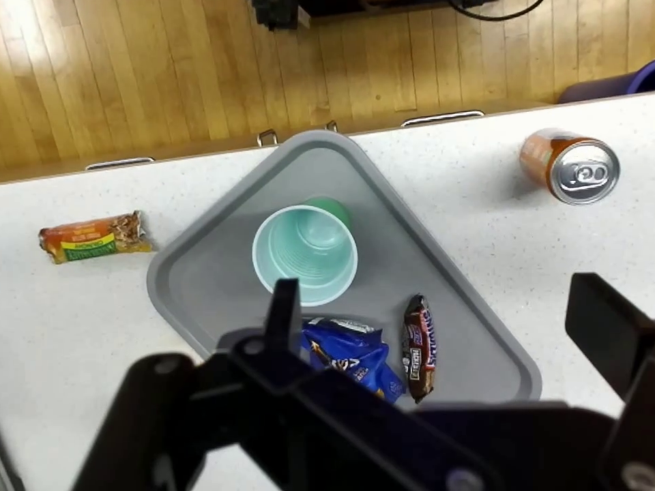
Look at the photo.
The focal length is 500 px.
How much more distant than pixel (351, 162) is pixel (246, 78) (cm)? 83.5
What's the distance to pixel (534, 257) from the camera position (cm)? 53.0
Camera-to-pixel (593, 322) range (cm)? 14.4
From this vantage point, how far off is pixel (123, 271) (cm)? 59.9
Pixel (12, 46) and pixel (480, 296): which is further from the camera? pixel (12, 46)
